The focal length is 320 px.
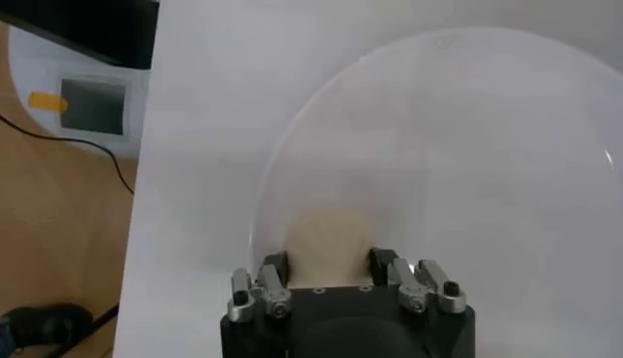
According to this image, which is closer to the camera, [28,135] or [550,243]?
[550,243]

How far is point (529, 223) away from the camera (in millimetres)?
240

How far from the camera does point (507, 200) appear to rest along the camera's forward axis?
9.50 inches

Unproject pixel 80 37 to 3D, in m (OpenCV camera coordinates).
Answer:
(-0.483, -0.305, 0.656)

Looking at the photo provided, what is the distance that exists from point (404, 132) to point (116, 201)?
0.973 metres

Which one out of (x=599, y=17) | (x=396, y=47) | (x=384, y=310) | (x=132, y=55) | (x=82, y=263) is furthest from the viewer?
(x=82, y=263)

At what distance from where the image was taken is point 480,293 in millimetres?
241

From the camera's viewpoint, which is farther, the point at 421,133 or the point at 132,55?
the point at 132,55

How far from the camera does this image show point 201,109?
0.823 ft

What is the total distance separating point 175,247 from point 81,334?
3.132ft

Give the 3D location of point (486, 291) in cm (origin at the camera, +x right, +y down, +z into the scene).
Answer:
(13.0, 8.0, 24.1)

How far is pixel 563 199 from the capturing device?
0.239 metres

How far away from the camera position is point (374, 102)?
9.21 inches

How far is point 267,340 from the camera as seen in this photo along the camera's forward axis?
0.437 feet

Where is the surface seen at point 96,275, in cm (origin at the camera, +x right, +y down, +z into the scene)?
(-64.8, 27.0, 94.7)

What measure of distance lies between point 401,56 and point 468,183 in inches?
4.19

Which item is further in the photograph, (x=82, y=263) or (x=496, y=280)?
(x=82, y=263)

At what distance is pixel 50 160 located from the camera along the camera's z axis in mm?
962

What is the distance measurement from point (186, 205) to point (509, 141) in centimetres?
25.1

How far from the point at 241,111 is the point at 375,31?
0.403 feet

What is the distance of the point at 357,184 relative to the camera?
24.2cm

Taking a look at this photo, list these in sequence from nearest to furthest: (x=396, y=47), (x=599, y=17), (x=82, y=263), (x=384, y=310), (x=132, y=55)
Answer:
(x=384, y=310), (x=396, y=47), (x=599, y=17), (x=132, y=55), (x=82, y=263)

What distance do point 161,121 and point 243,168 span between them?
0.248 ft
